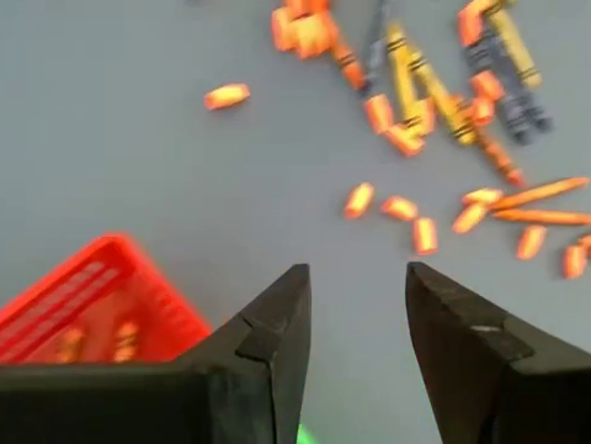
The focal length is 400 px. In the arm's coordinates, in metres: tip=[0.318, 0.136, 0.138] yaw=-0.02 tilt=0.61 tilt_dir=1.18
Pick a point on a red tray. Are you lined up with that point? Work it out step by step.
Red tray: pixel (62, 308)
Spot straight below the gripper: (279, 295)
Gap right in the picture ≈ -0.111 m
Gap up in the picture ≈ -0.008 m
Picture right, in the arm's axes = (cos(yaw), sin(yaw)) = (cos(-0.02), sin(-0.02)) = (1.000, -0.020)
Picture up, in the arm's axes = (-sin(yaw), cos(yaw)) = (0.020, 1.000)
Move = gap right × picture right + gap up × picture up = -0.111 × (1.000, -0.020) + (-0.008) × (0.020, 1.000) = (-0.111, -0.006) m
New position = tip + move = (0.318, 0.136) + (-0.111, -0.006) = (0.207, 0.130) m
Length of the move = √((-0.111)² + (-0.006)²) = 0.111 m
Lined up (within 0.02 m)? 0.111 ≥ 0.02, so no
